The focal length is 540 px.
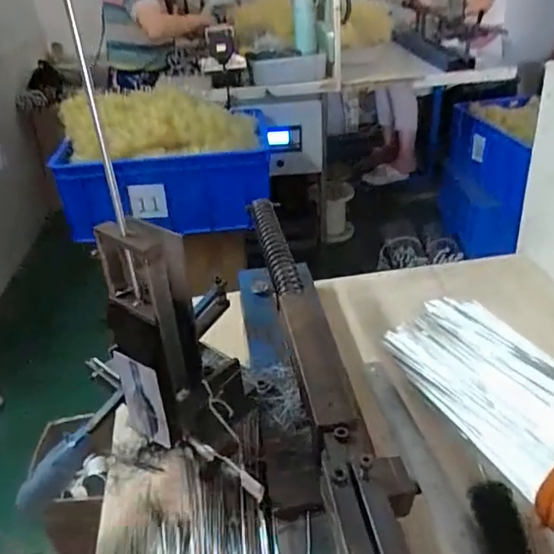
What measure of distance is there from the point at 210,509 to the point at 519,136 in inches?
96.20

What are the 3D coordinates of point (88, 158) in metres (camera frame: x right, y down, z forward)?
(-0.540, -0.339, 1.537)

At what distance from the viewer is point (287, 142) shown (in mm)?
2119

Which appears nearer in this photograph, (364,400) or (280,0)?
(364,400)

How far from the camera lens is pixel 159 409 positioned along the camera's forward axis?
0.460m

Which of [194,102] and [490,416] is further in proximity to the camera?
[194,102]

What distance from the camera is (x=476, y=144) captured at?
8.289ft

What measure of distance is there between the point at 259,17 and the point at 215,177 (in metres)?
1.036

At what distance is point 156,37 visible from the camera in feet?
6.438

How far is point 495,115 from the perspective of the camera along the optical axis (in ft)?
8.058

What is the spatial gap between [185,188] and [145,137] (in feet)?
0.616

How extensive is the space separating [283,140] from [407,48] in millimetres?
748

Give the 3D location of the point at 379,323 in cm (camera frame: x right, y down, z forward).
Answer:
(14.2, 6.4, 74.3)

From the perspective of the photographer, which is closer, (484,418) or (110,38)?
(484,418)

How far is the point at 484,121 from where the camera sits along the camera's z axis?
2440mm

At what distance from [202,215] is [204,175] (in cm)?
14.5

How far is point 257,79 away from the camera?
195.1cm

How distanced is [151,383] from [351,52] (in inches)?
87.55

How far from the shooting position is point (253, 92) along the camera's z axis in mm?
2022

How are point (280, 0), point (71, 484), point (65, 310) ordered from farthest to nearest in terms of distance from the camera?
point (65, 310) > point (280, 0) > point (71, 484)

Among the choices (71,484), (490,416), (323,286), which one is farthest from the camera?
(71,484)

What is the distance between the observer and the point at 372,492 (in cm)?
33.1

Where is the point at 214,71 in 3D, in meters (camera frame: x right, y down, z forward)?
(-0.229, -0.752, 1.964)
